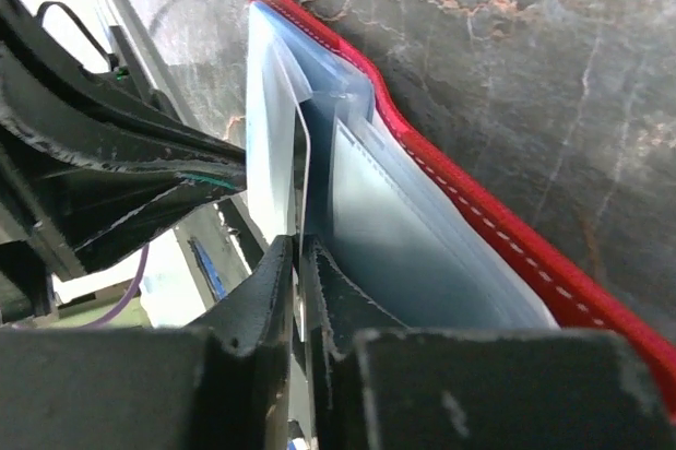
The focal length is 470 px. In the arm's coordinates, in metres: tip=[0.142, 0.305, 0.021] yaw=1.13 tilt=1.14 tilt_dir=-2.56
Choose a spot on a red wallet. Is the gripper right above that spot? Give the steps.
Red wallet: at (582, 305)
Spot straight below the gripper: (339, 233)
Offset right in the image ≈ 0.081 m
Offset up in the image ≈ 0.024 m (as if seen from straight overhead; perspective puts the point's pixel below the landing spot)
Image right, in the arm's axes = (cos(yaw), sin(yaw)) = (cos(1.13), sin(1.13)) = (0.427, 0.904)
Image up, in the arm's axes = (-sin(yaw), cos(yaw)) = (-0.904, 0.427)
Move = offset right × image right + offset up × image up = 0.081 × (0.427, 0.904) + 0.024 × (-0.904, 0.427) = (0.013, 0.083) m
Target = tip + move = (0.142, 0.305) + (0.013, 0.083) = (0.155, 0.388) m
Length of the move = √(0.013² + 0.083²) = 0.084 m
Lined up (within 0.02 m)? 0.084 ≥ 0.02, so no
